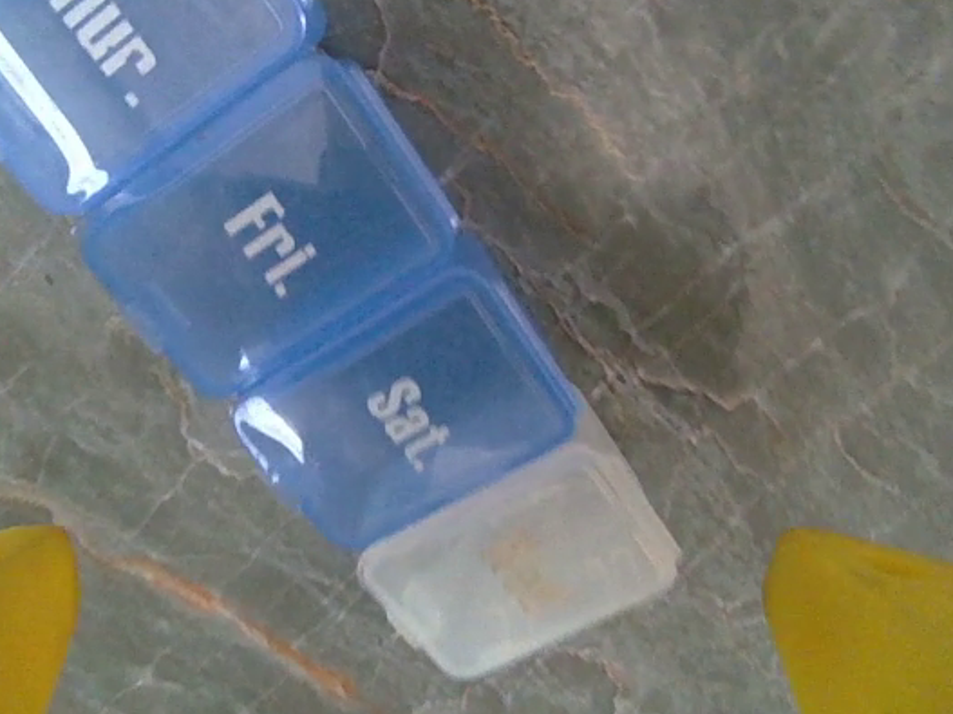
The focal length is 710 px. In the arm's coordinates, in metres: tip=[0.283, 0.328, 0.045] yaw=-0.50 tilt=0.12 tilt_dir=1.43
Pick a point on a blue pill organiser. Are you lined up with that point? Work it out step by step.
Blue pill organiser: pixel (94, 17)
Spot straight below the gripper: (425, 542)
Gap right in the picture ≈ -0.035 m
Gap up in the picture ≈ 0.068 m
Picture right, in the arm's axes = (cos(yaw), sin(yaw)) = (cos(-0.50), sin(-0.50)) = (0.878, -0.479)
Picture up, in the arm's axes = (-sin(yaw), cos(yaw)) = (0.479, 0.878)
Move = gap right × picture right + gap up × picture up = -0.035 × (0.878, -0.479) + 0.068 × (0.479, 0.878) = (0.002, 0.076) m
Goal = tip + move = (0.283, 0.328) + (0.002, 0.076) = (0.285, 0.404) m
Length of the move = √(0.002² + 0.076²) = 0.076 m
Lined up (within 0.02 m)? 0.076 ≥ 0.02, so no
